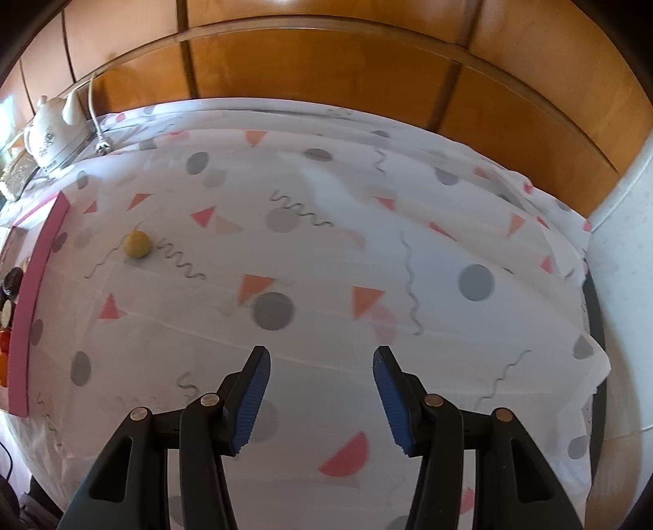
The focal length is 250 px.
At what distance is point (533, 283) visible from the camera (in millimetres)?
208

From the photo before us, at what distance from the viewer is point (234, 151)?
9.40 inches

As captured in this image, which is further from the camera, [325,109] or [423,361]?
[325,109]

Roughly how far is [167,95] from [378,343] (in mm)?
502

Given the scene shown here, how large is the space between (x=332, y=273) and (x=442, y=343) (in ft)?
0.34

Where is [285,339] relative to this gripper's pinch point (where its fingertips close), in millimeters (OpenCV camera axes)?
(-26, 1, 41)

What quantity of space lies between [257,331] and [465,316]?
0.16 m

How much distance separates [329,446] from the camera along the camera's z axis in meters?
0.14

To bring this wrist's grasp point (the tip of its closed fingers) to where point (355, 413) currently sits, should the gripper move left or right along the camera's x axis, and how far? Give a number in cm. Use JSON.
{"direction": "right", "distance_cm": 2.2}

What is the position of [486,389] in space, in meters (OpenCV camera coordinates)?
(0.132, 0.084, 0.156)

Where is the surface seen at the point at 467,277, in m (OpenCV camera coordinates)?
(0.115, -0.005, 0.174)

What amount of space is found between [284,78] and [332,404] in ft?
1.27

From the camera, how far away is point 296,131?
270 millimetres

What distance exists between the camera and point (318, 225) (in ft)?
0.71

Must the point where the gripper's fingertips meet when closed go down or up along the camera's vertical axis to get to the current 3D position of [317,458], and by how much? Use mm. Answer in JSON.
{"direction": "down", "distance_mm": 75}

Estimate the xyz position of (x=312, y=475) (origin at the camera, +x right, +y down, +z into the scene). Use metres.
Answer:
(-0.006, 0.122, 0.127)

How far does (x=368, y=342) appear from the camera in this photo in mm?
173

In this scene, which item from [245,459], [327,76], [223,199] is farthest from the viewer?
[327,76]

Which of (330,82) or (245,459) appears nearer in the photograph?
(245,459)

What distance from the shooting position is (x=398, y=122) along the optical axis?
0.28 metres

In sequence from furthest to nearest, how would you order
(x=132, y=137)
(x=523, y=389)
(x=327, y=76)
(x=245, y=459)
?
(x=132, y=137) → (x=327, y=76) → (x=523, y=389) → (x=245, y=459)

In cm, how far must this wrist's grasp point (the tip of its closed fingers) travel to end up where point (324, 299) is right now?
6.3

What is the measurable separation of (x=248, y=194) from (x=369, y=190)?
4.62 inches

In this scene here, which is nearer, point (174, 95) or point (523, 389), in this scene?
point (523, 389)

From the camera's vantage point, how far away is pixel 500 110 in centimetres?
21.1

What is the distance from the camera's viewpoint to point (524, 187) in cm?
24.2

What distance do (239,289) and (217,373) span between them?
0.07m
